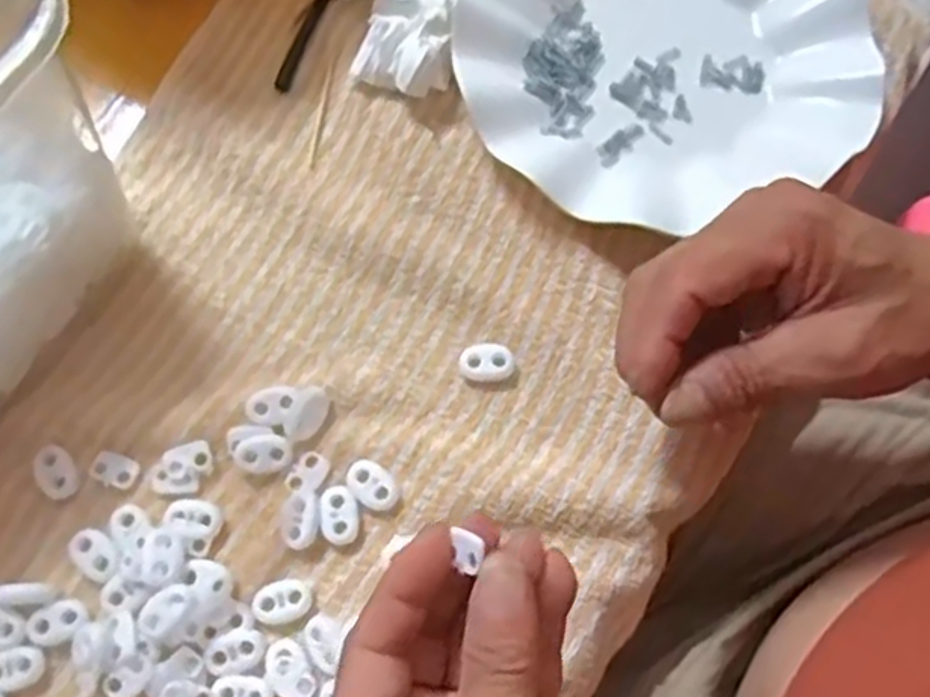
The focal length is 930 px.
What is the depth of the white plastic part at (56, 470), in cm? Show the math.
Endpoints: (56, 444), (56, 502)
Actual span ~ 2.3 cm
Span in the image = 502 - 444 = 58 px
Depth = focal length * actual span / span in the image = 930 * 2.3 / 58 = 36.9 cm
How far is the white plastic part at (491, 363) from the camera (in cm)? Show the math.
Endpoints: (458, 366), (517, 366)
Actual span ~ 2.4 cm
Span in the image = 517 - 458 = 59 px
Depth = focal length * actual span / span in the image = 930 * 2.4 / 59 = 37.8 cm
